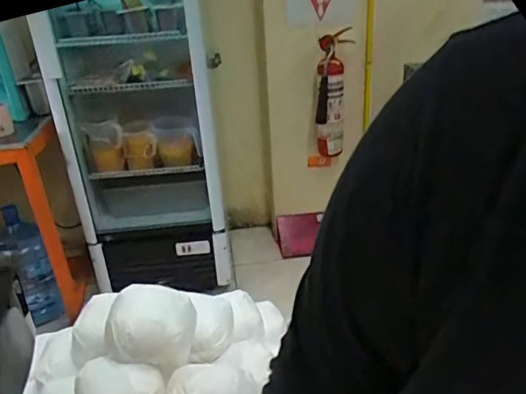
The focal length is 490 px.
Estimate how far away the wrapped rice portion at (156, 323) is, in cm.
49.3
